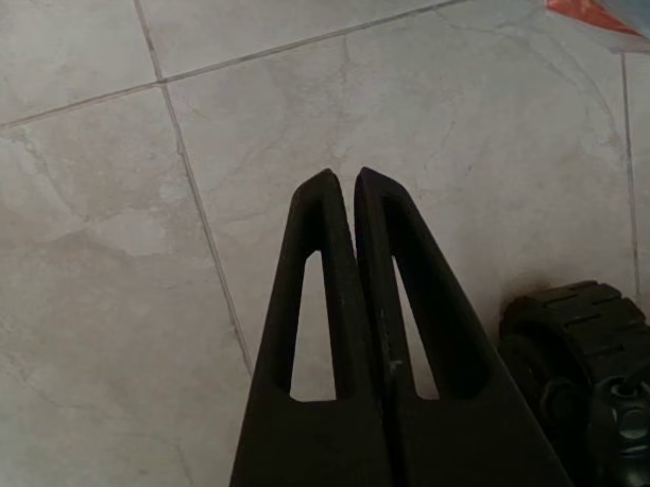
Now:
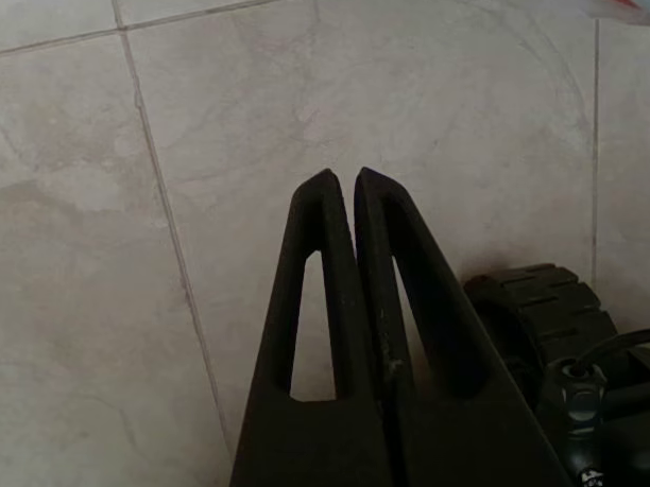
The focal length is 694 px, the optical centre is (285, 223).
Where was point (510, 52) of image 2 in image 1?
[537, 76]
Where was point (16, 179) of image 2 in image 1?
[69, 230]
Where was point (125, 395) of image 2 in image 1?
[181, 431]
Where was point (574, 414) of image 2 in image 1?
[625, 432]
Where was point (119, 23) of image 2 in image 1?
[159, 77]
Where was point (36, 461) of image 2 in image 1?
out of view
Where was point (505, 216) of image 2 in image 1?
[543, 236]
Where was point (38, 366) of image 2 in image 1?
[97, 407]
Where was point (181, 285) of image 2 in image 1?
[229, 322]
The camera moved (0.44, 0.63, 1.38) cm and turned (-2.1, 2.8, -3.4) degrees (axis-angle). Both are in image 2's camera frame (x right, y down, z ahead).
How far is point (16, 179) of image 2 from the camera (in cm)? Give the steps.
Same point in image 1: (69, 230)
Lens distortion: small
Without the rotation = (69, 230) rotated by (2.1, -2.8, 3.4) degrees = (32, 190)
Parallax in x = 32 − 16 = 16 px
Pixels from centre = 32 − 285 = -253 px
Depth = (focal length × move right − pixels from centre × move ahead) / parallax = (694 × 0.44 − (-253) × 1.38) / 16 = (305.36 − (-349.14)) / 16 = 654.5 / 16 = 40.9 cm
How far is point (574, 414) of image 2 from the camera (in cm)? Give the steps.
Same point in image 1: (625, 432)
Lens distortion: small
Without the rotation = (625, 432) rotated by (2.1, -2.8, 3.4) degrees = (569, 418)
Parallax in x = 569 − 574 = -5 px, too small to triangulate
Depth by eye ≈ 29.0 cm
